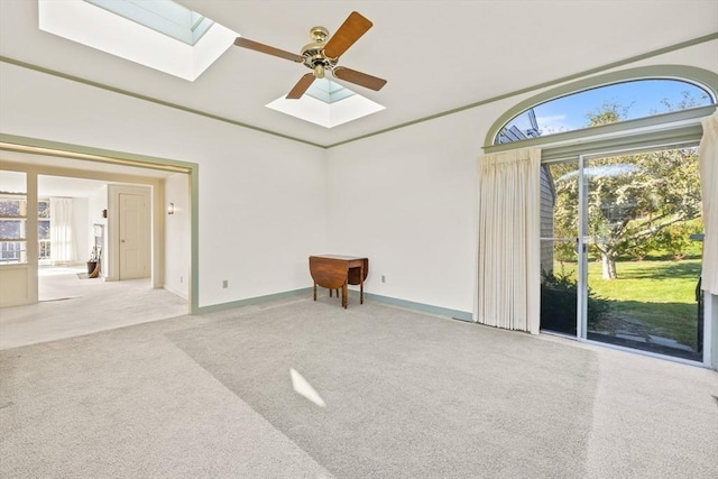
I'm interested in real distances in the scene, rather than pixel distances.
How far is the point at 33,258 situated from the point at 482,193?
6.50m

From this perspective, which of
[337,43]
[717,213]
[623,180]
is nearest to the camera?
[337,43]

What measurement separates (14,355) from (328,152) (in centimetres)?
465

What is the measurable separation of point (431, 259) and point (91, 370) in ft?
12.1

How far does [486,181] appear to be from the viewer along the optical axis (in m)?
3.64

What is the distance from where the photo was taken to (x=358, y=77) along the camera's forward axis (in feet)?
8.21

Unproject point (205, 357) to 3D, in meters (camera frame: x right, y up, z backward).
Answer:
(-1.37, -1.05, -2.75)

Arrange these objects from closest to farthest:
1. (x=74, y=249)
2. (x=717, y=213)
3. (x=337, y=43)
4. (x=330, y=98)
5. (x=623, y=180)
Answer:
(x=337, y=43)
(x=717, y=213)
(x=623, y=180)
(x=330, y=98)
(x=74, y=249)

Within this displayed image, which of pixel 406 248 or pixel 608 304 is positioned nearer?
pixel 608 304

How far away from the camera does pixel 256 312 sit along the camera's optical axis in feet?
13.7

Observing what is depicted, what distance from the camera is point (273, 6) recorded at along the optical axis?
217 cm

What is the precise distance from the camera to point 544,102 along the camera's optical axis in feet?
11.1

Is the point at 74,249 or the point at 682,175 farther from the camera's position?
the point at 74,249

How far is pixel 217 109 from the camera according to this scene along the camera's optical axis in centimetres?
394

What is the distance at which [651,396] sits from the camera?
84.5 inches

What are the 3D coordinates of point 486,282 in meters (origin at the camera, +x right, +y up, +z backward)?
(1.51, -0.51, -3.65)

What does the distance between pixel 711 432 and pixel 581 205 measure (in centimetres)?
205

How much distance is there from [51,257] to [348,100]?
10521 millimetres

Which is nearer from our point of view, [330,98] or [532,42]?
[532,42]

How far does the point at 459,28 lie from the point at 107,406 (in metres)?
3.66

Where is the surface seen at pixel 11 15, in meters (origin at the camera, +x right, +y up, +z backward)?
(-2.53, 1.64, -2.24)

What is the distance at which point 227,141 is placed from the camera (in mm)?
4312

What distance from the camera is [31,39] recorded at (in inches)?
99.1
